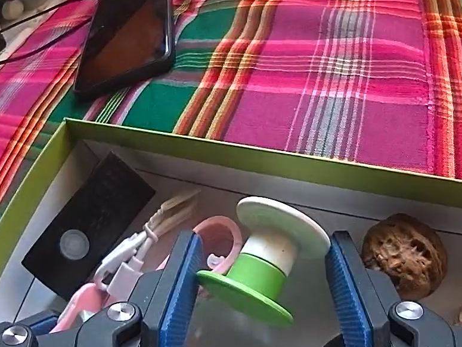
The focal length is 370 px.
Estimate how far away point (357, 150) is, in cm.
15.9
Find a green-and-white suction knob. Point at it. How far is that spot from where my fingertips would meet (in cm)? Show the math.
Where the fingertips would meet: at (263, 250), depth ≈ 12.9 cm
Green-and-white suction knob: at (284, 234), depth ≈ 11.3 cm
Forward = object depth - fingertip depth = 11.3 - 12.9 = -1.6 cm
Right of the fingertips ≈ 0.7 cm
Down from the fingertips ≈ -1.0 cm
Straight-line distance = √(forward² + right² + down²) = √((-1.6)² + 0.7² + (-1.0)²) = 2.0 cm
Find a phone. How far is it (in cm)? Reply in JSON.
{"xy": [129, 45], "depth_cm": 23.8}
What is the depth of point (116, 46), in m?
0.243
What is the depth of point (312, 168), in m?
0.121
